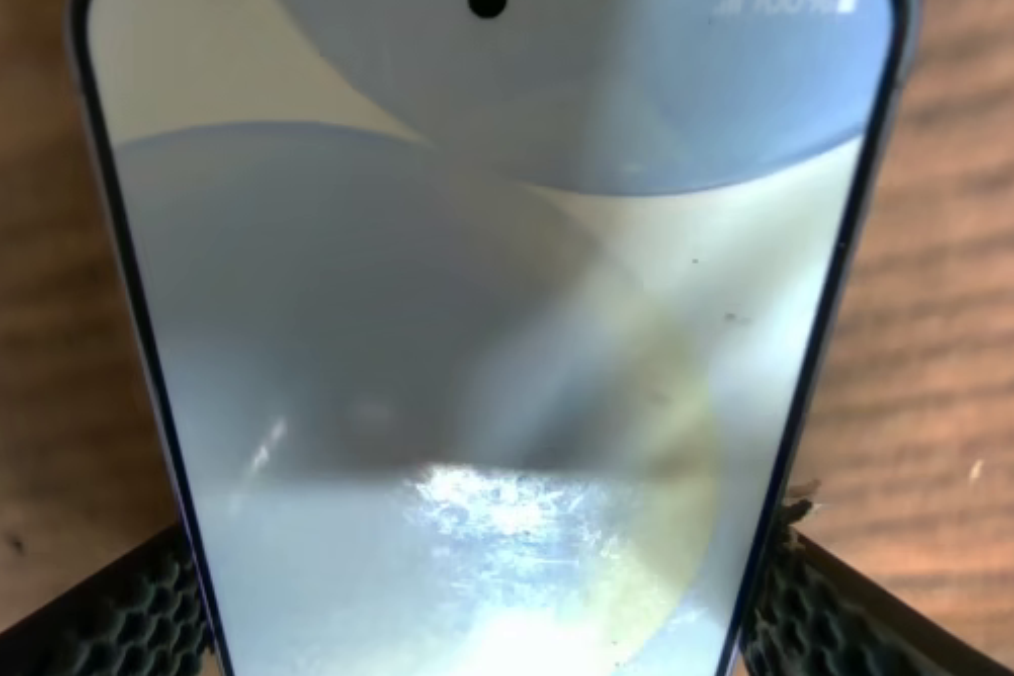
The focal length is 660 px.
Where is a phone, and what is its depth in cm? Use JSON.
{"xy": [486, 175], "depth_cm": 6.3}
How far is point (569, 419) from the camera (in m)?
0.076
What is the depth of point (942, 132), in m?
0.071
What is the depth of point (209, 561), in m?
0.086
